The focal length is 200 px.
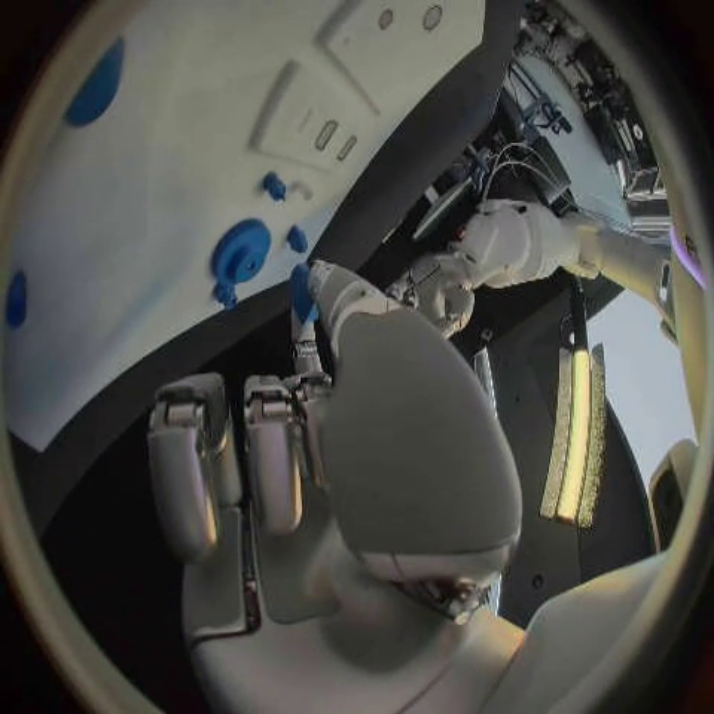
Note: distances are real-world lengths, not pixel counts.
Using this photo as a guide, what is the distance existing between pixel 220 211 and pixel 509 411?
2.39m

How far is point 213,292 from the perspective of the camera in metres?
0.17

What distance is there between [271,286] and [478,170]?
1.35m

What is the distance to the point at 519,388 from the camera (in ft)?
5.66

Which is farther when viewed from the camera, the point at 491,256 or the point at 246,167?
the point at 491,256

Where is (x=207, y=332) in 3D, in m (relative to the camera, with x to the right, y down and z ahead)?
(-0.195, -0.027, 0.225)

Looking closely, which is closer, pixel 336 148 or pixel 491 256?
pixel 336 148

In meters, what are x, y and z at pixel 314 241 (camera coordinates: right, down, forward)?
(-0.058, -0.142, 0.283)

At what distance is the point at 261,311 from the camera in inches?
13.15

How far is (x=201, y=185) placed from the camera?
8.3cm

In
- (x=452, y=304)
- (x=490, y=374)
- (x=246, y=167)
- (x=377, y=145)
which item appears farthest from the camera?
(x=490, y=374)

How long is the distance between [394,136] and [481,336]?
3.05 metres

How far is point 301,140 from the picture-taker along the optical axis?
10.9 centimetres

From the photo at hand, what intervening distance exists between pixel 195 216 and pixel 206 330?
158 millimetres

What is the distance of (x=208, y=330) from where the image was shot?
226mm

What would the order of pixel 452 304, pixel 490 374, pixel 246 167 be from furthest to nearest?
pixel 490 374 > pixel 452 304 > pixel 246 167

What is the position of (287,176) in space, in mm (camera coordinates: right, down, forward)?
(-55, -123, 138)

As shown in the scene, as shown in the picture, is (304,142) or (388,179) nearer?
(304,142)

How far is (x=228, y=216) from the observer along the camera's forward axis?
0.12 metres

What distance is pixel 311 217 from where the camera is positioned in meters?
0.22

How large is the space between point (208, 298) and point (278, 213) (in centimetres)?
10.1

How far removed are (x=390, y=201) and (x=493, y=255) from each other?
0.840 ft

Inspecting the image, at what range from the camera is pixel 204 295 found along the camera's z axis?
6.45 inches
